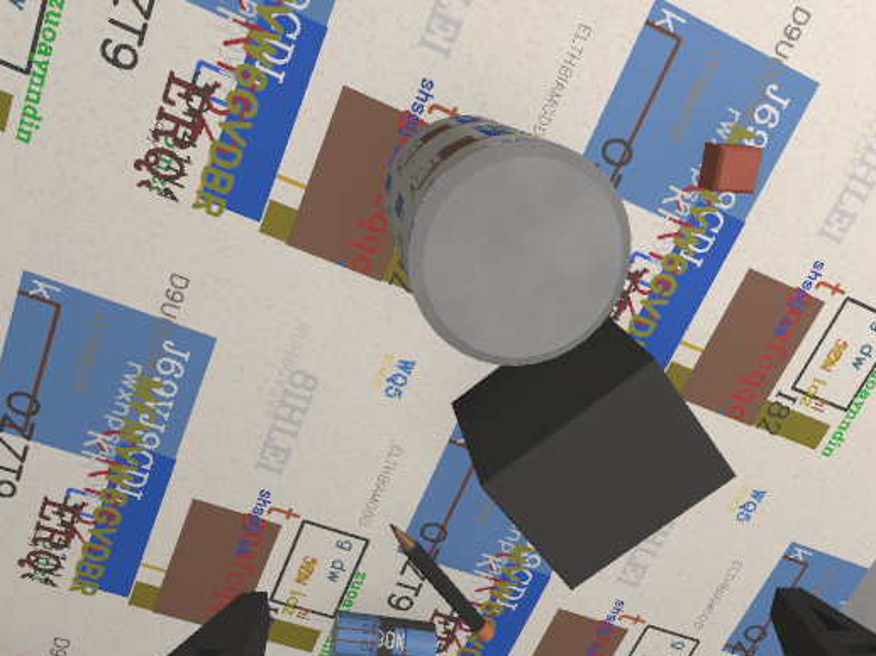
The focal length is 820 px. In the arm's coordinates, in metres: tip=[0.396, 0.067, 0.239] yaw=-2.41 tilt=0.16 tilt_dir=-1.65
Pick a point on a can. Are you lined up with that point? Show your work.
Can: at (505, 239)
Spot straight below the gripper: (386, 224)
Gap right in the picture: about 0.026 m
Gap up in the picture: about 0.017 m
Picture right, in the arm's axes = (cos(yaw), sin(yaw)) = (cos(-2.41), sin(-2.41)) = (-0.744, -0.668)
Picture up, in the arm's axes = (-sin(yaw), cos(yaw)) = (0.668, -0.744)
Move = gap right * picture right + gap up * picture up = 0.026 * (-0.744, -0.668) + 0.017 * (0.668, -0.744) = (-0.008, -0.030) m
Target = tip + move = (0.396, 0.067) + (-0.008, -0.030) = (0.388, 0.037) m
Length of the move = sqrt((-0.008)^2 + (-0.030)^2) = 0.031 m
Lined up (within 0.02 m)? 0.031 >= 0.02, so no
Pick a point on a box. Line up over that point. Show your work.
Box: at (588, 451)
Spot straight below the gripper: (386, 224)
Gap right in the picture: about 0.068 m
Gap up in the picture: about -0.070 m
Picture right, in the arm's axes = (cos(yaw), sin(yaw)) = (cos(-2.41), sin(-2.41)) = (-0.744, -0.668)
Picture up, in the arm's axes = (-sin(yaw), cos(yaw)) = (0.668, -0.744)
Move = gap right * picture right + gap up * picture up = 0.068 * (-0.744, -0.668) + (-0.070) * (0.668, -0.744) = (-0.097, 0.007) m
Target = tip + move = (0.396, 0.067) + (-0.097, 0.007) = (0.299, 0.074) m
Length of the move = sqrt((-0.097)^2 + 0.007^2) = 0.097 m
Lined up already (within 0.02 m)? 0.097 >= 0.02, so no
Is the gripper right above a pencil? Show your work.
Pencil: at (443, 585)
Spot straight below the gripper: (386, 224)
Gap right in the picture: about 0.022 m
Gap up in the picture: about -0.178 m
Picture right, in the arm's axes = (cos(yaw), sin(yaw)) = (cos(-2.41), sin(-2.41)) = (-0.744, -0.668)
Picture up, in the arm's axes = (-sin(yaw), cos(yaw)) = (0.668, -0.744)
Move = gap right * picture right + gap up * picture up = 0.022 * (-0.744, -0.668) + (-0.178) * (0.668, -0.744) = (-0.135, 0.118) m
Target = tip + move = (0.396, 0.067) + (-0.135, 0.118) = (0.261, 0.185) m
Length of the move = sqrt((-0.135)^2 + 0.118^2) = 0.179 m
Lined up (within 0.02 m)? 0.179 >= 0.02, so no
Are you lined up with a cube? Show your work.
Cube: at (729, 168)
Spot straight below the gripper: (386, 224)
Gap right in the picture: about 0.140 m
Gap up in the picture: about 0.022 m
Picture right, in the arm's axes = (cos(yaw), sin(yaw)) = (cos(-2.41), sin(-2.41)) = (-0.744, -0.668)
Picture up, in the arm's axes = (-sin(yaw), cos(yaw)) = (0.668, -0.744)
Move = gap right * picture right + gap up * picture up = 0.140 * (-0.744, -0.668) + 0.022 * (0.668, -0.744) = (-0.089, -0.110) m
Target = tip + move = (0.396, 0.067) + (-0.089, -0.110) = (0.307, -0.043) m
Length of the move = sqrt((-0.089)^2 + (-0.110)^2) = 0.141 m
Lined up (within 0.02 m)? 0.141 >= 0.02, so no
